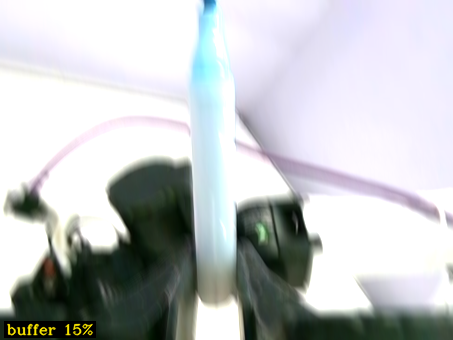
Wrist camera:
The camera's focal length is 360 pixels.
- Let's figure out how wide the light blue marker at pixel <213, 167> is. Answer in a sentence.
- The estimated width of the light blue marker at pixel <213, 167> is 1.4 cm.
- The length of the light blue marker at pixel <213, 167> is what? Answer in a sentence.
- In the real world, the longest dimension of the light blue marker at pixel <213, 167> is about 9.6 cm.
